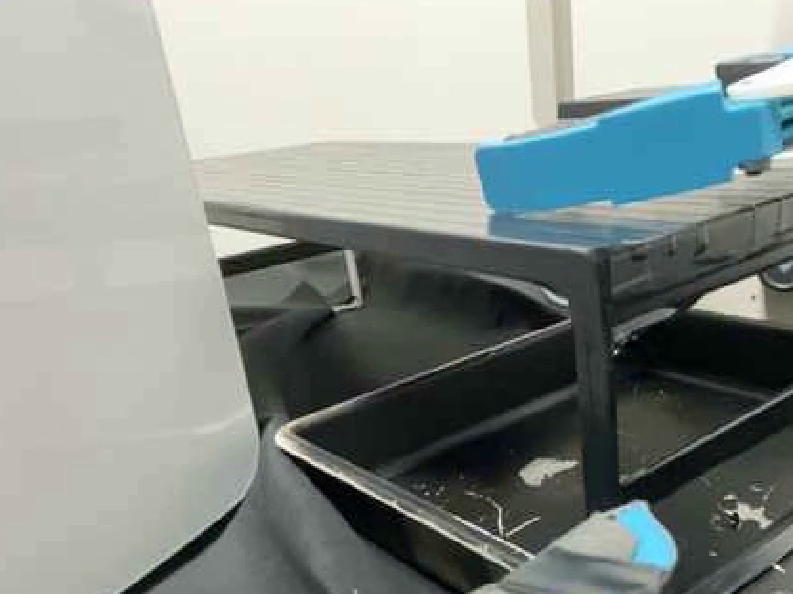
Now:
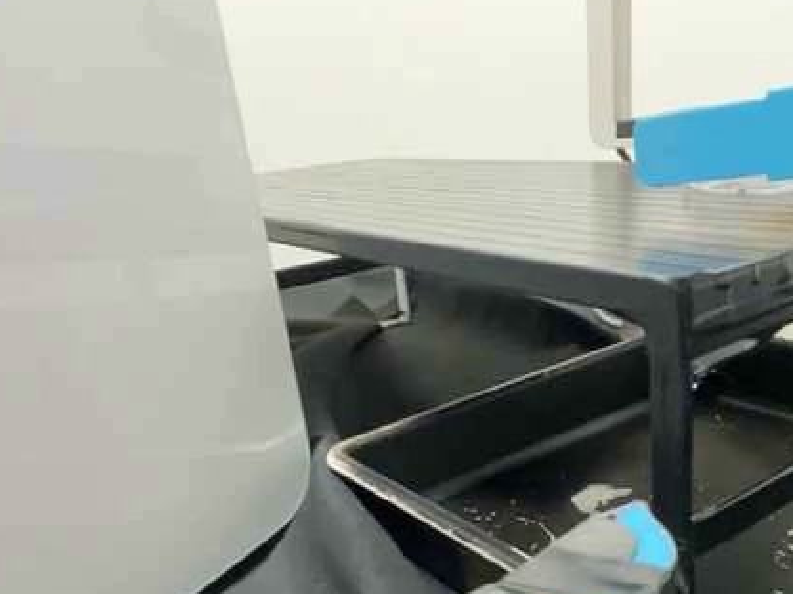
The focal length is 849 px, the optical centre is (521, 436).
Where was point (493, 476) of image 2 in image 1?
[443, 453]
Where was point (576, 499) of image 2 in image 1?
[522, 472]
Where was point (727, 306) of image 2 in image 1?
[644, 276]
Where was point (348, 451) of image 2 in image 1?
[297, 431]
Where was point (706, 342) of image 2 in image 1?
[625, 311]
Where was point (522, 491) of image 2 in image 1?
[469, 466]
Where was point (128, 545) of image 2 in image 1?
[76, 526]
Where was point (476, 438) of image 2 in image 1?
[425, 416]
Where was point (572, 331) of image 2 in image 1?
[521, 312]
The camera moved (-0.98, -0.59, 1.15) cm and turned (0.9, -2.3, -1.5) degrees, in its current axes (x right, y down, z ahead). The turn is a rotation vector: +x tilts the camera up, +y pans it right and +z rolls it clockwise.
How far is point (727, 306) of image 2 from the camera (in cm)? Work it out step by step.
In image 1: (644, 276)
Lens distortion: small
Without the rotation = (644, 276) rotated by (-0.9, 2.3, 1.5) degrees = (683, 292)
Shift in x = 683 - 727 = -44 px
Pixels from centre = 683 - 521 = 162 px
Depth = (focal length * move right - pixels from centre * move ahead) / shift = (849 * (-0.98) - 162 * 1.15) / (-44) = (-832.02 - 186.3) / (-44) = -1018.32 / (-44) = 23.1 cm
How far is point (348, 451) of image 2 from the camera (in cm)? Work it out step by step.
In image 1: (297, 431)
Lens distortion: small
Without the rotation = (297, 431) rotated by (-0.9, 2.3, 1.5) degrees = (333, 439)
Shift in x = 333 - 348 = -15 px
Pixels from centre = 333 - 521 = -188 px
Depth = (focal length * move right - pixels from centre * move ahead) / shift = (849 * (-0.98) - (-188) * 1.15) / (-15) = (-832.02 - (-216.2)) / (-15) = -615.82 / (-15) = 41.1 cm
